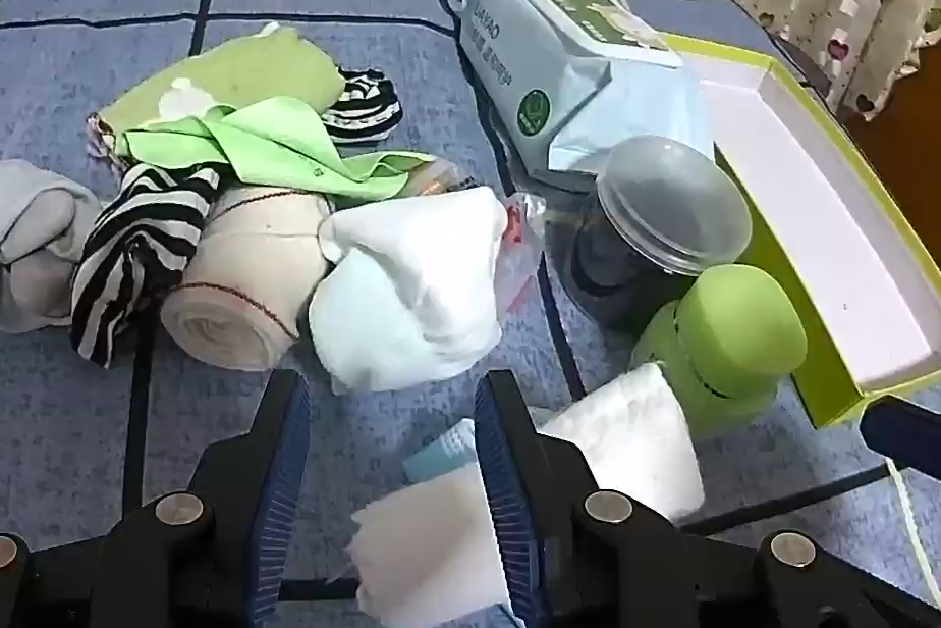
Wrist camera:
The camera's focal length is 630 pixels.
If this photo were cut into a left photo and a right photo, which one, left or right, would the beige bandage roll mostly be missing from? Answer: right
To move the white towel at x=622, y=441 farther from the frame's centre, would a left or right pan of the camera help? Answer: left
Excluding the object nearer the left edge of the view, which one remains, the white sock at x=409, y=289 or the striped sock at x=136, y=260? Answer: the white sock
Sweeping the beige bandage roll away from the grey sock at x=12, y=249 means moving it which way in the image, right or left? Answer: right
